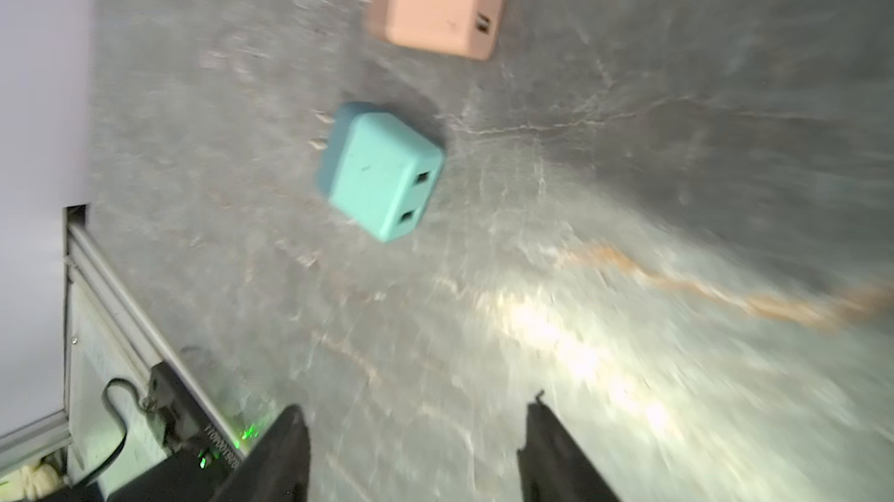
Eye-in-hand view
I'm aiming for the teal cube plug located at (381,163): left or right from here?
left

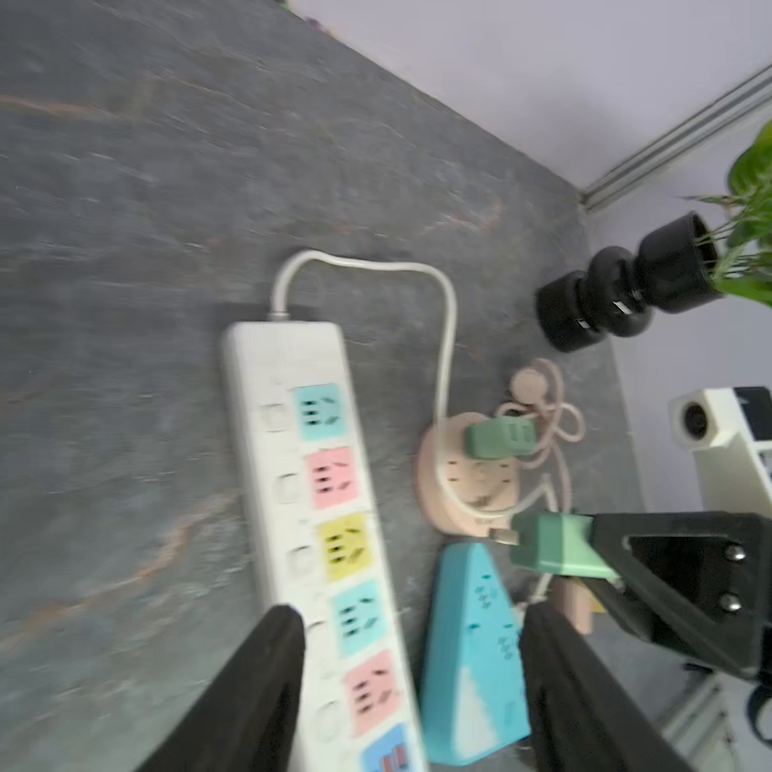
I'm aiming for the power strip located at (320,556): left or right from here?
left

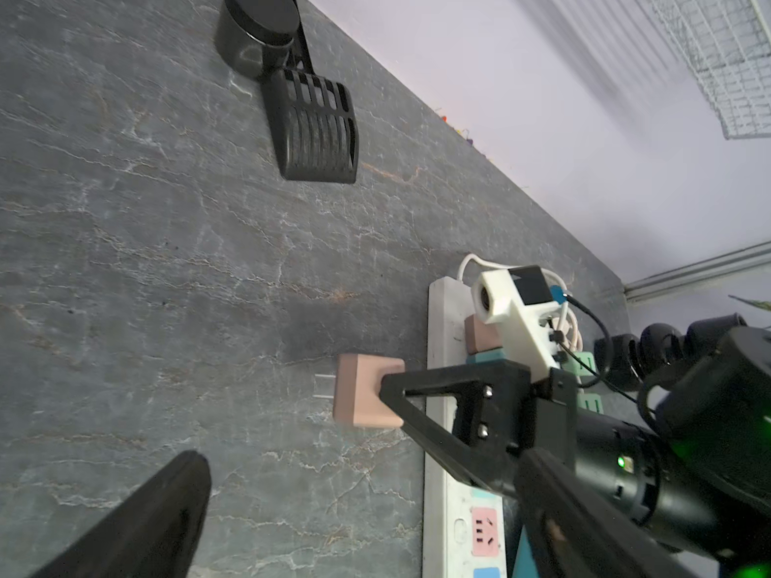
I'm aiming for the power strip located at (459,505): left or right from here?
right

